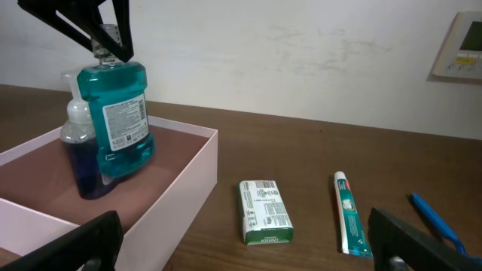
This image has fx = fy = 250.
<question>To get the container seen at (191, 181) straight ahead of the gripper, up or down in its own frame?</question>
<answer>down</answer>
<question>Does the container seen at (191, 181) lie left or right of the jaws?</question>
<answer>left</answer>
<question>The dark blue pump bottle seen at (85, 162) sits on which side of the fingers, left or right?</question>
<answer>left</answer>
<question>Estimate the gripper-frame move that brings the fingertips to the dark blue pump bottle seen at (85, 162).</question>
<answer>left: 19.3 centimetres, down: 8.7 centimetres, forward: 18.7 centimetres</answer>
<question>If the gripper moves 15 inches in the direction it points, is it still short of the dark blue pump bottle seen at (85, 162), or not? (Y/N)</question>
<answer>N</answer>
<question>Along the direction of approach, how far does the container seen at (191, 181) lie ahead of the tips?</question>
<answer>around 16.0 centimetres</answer>
